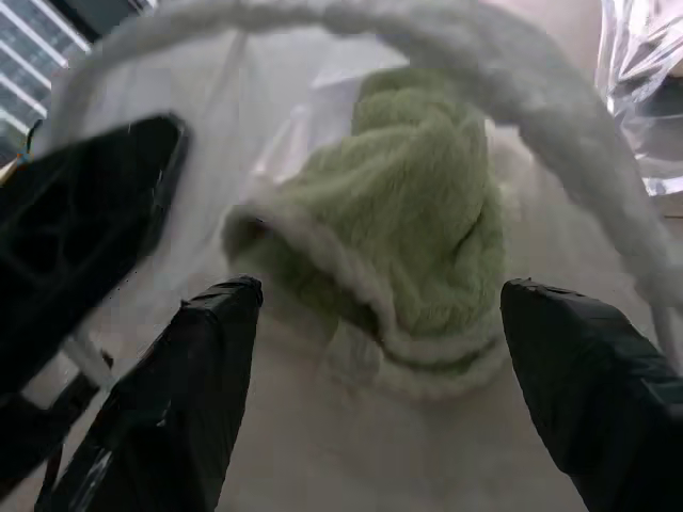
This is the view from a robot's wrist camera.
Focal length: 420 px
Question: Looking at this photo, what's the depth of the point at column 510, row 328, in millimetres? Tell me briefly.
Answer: It's 95 mm away.

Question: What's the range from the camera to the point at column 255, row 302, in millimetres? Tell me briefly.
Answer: Roughly 88 mm.

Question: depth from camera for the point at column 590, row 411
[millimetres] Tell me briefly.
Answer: Maybe 65 mm.

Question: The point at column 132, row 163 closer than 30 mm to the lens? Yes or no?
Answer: No

